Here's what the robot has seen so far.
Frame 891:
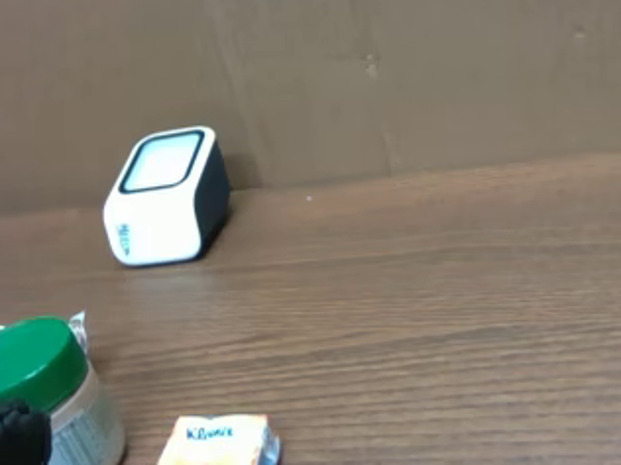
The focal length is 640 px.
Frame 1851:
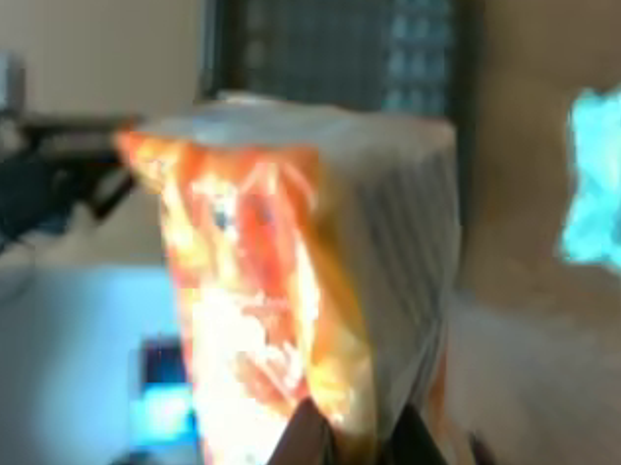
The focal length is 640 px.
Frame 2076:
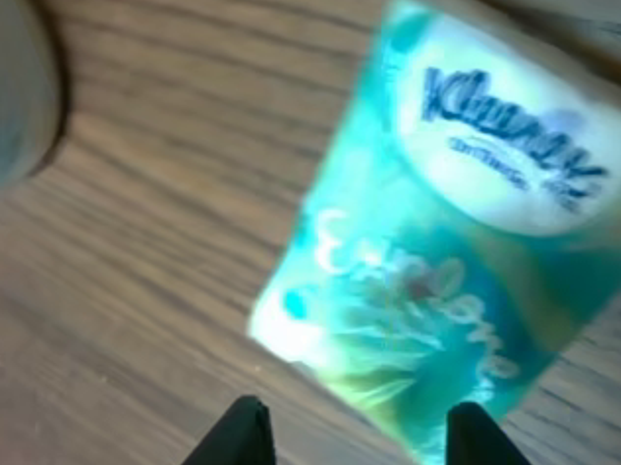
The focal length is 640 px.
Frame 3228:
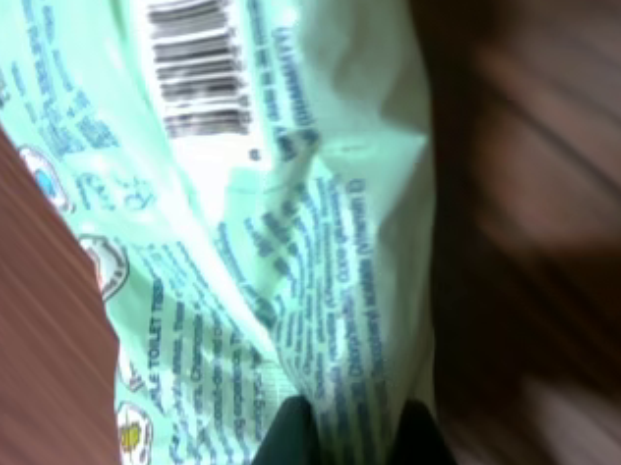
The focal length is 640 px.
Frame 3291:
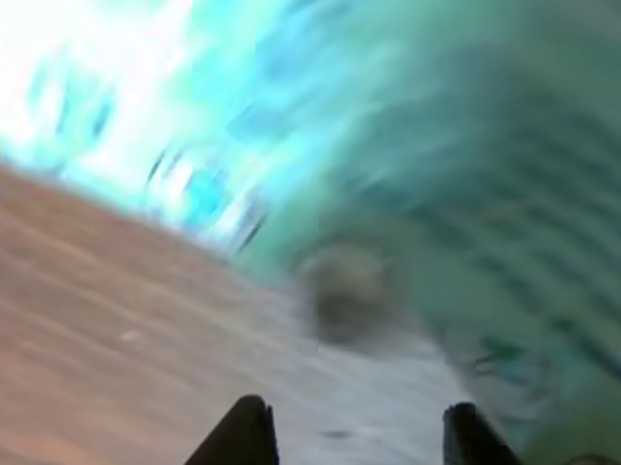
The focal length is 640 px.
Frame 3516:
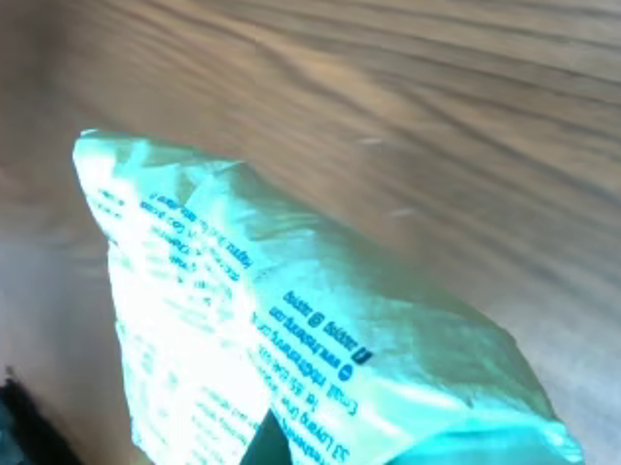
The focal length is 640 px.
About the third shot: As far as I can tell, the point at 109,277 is 19.0 centimetres from the camera.
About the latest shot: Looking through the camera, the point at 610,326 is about 17.8 centimetres away.
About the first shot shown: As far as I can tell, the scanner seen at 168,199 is 57.4 centimetres from the camera.
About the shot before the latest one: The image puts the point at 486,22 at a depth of 7.1 centimetres.
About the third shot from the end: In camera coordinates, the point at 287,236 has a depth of 8.7 centimetres.
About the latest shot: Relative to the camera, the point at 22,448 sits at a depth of 52.3 centimetres.
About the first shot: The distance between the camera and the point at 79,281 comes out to 61.5 centimetres.
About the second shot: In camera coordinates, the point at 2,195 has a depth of 43.7 centimetres.
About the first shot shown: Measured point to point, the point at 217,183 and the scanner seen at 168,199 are 6.7 centimetres apart.
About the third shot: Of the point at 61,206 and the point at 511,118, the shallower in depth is the point at 511,118.
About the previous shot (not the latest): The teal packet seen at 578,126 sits 7.2 centimetres from the camera.
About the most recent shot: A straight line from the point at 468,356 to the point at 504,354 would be 0.6 centimetres long.
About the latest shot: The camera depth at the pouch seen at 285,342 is 8.4 centimetres.
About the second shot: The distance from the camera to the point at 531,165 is 53.7 centimetres.
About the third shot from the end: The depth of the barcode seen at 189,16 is 7.9 centimetres.
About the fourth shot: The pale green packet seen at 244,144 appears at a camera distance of 8.2 centimetres.
